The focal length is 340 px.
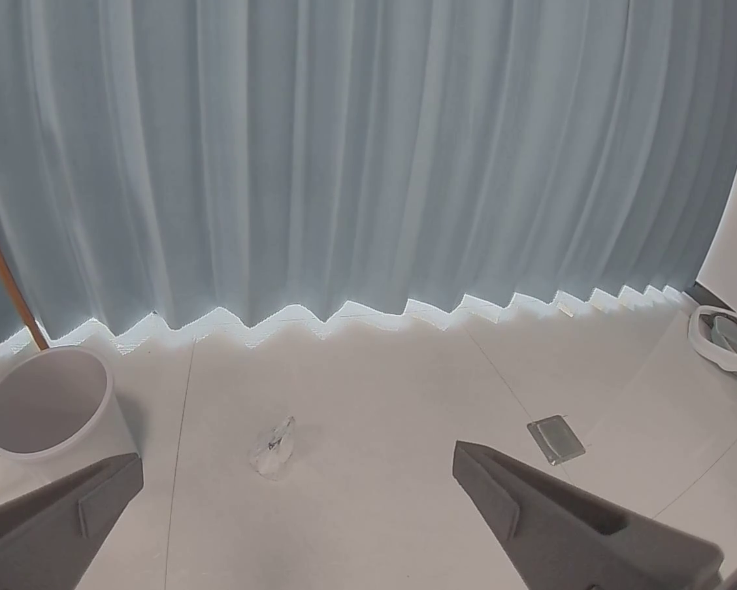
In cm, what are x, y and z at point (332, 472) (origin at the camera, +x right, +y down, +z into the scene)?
(-5.6, 32.5, 57.7)

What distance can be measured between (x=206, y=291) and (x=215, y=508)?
0.541 m

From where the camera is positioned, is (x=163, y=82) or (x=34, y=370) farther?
(x=163, y=82)

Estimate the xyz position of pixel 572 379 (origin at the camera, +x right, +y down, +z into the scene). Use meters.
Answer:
(0.540, 0.218, 0.833)

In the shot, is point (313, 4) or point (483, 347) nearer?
point (313, 4)

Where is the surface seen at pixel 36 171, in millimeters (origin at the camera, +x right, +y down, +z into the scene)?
(-721, -281, 498)

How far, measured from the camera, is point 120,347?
0.727 metres

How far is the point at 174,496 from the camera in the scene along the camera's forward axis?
0.475 m

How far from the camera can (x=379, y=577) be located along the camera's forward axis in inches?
17.27

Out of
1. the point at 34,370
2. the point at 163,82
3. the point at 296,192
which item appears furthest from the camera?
the point at 296,192

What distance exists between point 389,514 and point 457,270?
65.2cm

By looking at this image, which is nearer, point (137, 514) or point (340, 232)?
point (137, 514)

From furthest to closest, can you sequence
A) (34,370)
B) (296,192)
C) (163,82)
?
(296,192), (163,82), (34,370)

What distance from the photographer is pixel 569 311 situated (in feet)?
3.561

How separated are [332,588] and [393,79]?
0.921m

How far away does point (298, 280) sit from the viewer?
899mm

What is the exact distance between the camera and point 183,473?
0.515 meters

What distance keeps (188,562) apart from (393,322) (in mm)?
737

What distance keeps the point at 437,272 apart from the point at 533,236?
0.303 m

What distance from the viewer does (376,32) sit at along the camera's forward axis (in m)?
0.574

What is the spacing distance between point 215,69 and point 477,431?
898 mm

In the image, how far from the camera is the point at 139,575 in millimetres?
352

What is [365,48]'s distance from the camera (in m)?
0.584
